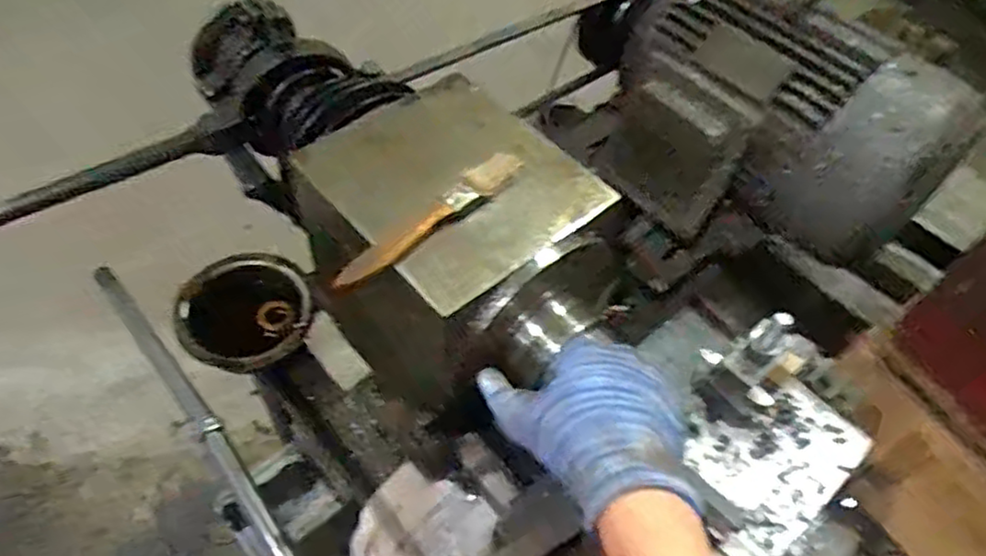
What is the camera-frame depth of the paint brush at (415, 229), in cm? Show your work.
Opposite edges: (330, 284), (518, 157)
Real size across the view: about 14.5 cm
Size in pixels = sqrt((518 - 330)^2 + (284 - 157)^2) = 227 px
Focal length: about 700 px
Distance from the camera = focal length * real size / size in pixels = 700 * 14.5 / 227 = 44.7 cm
